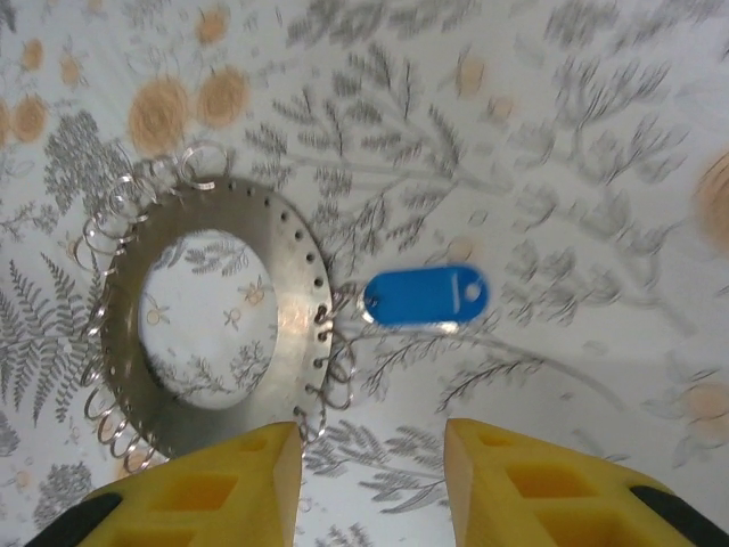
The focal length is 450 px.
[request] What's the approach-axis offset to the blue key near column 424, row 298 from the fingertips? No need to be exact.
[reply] That'd be 8cm.
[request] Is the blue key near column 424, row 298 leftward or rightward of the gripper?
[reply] The answer is right.
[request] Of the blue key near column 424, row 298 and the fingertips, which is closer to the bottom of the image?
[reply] The fingertips are closer to the bottom edge than the blue key near column 424, row 298.
